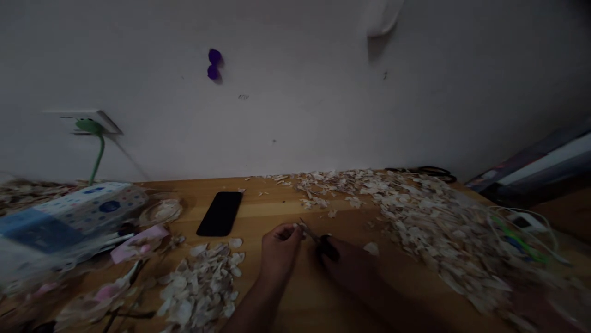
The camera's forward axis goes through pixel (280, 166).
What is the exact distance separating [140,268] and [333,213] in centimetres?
47.0

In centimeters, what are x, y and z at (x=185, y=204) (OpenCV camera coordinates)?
(-28.7, 15.3, 44.3)

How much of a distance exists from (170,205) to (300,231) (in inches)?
14.98

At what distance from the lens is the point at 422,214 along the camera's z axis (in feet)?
1.326

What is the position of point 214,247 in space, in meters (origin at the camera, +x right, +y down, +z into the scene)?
(-0.153, 0.249, 0.338)

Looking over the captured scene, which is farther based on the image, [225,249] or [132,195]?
[132,195]

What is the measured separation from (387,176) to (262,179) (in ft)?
1.518

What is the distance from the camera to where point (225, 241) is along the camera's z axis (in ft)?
1.146

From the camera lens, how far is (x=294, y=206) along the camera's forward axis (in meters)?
0.437

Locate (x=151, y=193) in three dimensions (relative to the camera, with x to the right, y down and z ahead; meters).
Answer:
(-0.391, 0.111, 0.446)

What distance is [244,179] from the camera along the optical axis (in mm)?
535

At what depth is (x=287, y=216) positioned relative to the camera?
1.344ft

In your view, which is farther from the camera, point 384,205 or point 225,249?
point 384,205

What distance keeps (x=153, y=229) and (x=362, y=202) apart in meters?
0.571

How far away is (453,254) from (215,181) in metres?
0.672

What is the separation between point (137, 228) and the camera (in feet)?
1.281

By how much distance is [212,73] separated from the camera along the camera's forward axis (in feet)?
0.942

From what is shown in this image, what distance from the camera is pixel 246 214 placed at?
1.375 feet

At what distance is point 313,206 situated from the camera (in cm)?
43.2

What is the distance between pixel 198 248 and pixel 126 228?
20.2 cm
